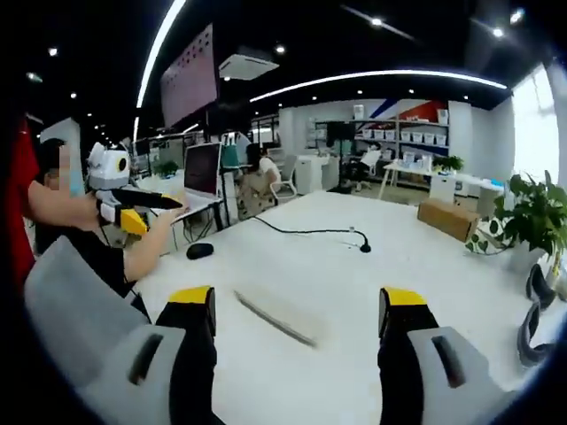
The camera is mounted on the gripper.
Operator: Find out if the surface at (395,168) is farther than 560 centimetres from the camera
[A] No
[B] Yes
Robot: [A] No
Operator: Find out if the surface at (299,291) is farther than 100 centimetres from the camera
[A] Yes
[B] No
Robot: [B] No
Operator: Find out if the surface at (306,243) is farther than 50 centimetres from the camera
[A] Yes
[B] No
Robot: [A] Yes
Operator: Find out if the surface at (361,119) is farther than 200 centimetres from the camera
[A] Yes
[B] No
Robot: [A] Yes
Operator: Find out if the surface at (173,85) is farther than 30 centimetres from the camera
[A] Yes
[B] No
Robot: [A] Yes
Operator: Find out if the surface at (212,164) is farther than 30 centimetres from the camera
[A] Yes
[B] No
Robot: [A] Yes
